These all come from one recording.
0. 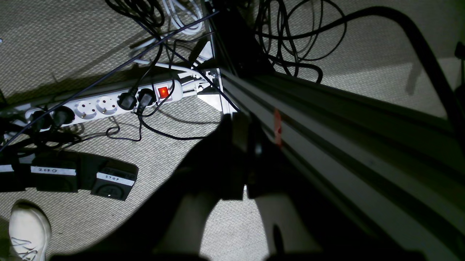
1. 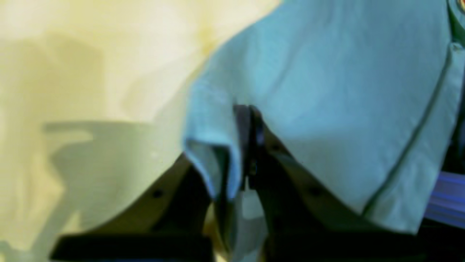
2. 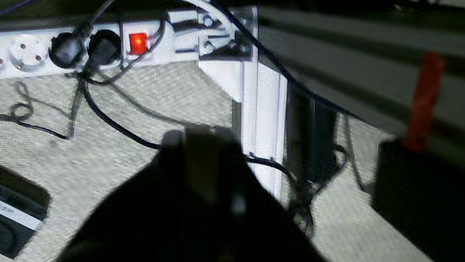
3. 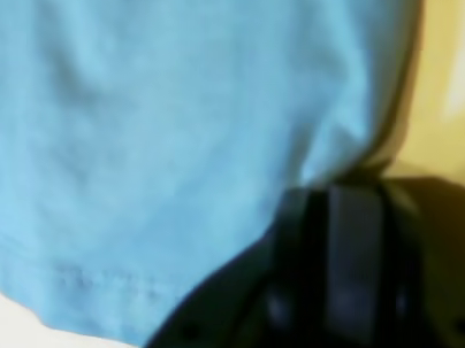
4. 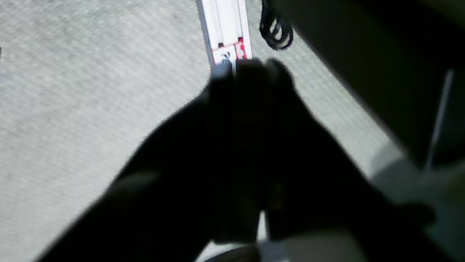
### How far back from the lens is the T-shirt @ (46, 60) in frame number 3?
6.5 inches.

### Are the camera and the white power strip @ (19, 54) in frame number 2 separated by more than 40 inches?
Nope.

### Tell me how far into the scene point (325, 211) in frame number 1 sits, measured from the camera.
2.3 inches.

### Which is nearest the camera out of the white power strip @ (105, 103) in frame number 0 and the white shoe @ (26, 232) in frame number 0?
The white power strip.

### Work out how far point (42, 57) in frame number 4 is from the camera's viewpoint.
23.3 inches.

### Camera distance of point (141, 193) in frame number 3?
6.1 inches.

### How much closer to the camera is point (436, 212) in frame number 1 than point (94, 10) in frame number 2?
8.9 inches.

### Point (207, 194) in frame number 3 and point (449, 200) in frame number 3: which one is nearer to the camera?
Point (449, 200) in frame number 3.

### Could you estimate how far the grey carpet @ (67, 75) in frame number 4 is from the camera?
24.3 inches.

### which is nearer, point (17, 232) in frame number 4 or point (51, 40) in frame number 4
Point (51, 40) in frame number 4.

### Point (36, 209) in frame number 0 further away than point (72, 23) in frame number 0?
Yep.

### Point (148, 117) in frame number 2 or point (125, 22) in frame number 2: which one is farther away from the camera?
Point (148, 117) in frame number 2.

